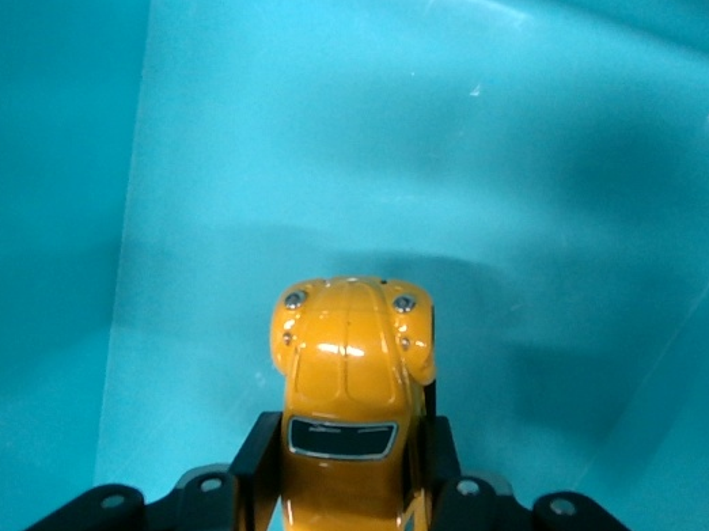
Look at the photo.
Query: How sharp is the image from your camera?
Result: It's somewhat soft and grainy, though the main shapes are still clear.
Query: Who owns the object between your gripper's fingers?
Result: Can't tell from the photo.
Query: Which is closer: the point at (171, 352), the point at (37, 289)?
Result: point at (37, 289)
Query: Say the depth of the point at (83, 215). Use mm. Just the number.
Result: 199
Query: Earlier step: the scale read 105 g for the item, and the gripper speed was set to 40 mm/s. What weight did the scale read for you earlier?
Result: 105 g
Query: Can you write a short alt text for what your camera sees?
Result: A shiny yellow toy car between black gripper fingers against a smooth teal-blue surface.
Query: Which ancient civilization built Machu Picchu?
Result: The Inca
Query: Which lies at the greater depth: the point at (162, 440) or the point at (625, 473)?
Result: point at (162, 440)
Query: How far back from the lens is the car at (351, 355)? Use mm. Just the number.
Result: 138
